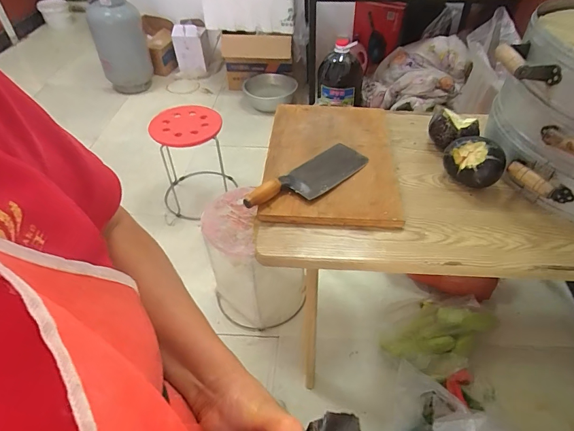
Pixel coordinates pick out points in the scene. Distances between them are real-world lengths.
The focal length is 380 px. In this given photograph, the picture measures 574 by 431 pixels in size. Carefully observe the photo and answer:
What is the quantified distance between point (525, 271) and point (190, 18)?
2.614 m

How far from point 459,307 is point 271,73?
1.823m

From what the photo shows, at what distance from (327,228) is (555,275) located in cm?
47.9

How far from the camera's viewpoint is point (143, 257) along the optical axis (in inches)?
14.66

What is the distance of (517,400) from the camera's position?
49.19 inches

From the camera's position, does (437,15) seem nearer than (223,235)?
No

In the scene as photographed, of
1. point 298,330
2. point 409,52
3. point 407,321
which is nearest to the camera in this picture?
point 407,321

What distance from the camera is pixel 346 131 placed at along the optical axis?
1.026 meters

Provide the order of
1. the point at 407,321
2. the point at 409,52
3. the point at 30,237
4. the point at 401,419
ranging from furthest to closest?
the point at 409,52 → the point at 407,321 → the point at 401,419 → the point at 30,237

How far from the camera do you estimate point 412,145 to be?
1017 millimetres

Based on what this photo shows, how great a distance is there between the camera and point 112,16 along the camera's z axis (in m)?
2.373

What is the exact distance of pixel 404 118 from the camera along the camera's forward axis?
1107mm

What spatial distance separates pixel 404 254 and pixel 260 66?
2.051m

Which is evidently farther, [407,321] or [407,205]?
[407,321]

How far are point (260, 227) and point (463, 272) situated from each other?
1.421ft

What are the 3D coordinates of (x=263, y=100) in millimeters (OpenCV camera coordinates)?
(-142, -713, 2357)

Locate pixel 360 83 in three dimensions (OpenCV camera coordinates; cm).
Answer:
(41.2, -73.9, 210.0)

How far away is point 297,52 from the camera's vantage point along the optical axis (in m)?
2.441

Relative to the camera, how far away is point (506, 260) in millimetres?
751

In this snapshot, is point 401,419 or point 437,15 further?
point 437,15

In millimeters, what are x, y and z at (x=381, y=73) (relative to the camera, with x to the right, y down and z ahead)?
(601, -907, 2371)

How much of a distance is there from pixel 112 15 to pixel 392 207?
2337mm

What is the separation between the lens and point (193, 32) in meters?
2.542
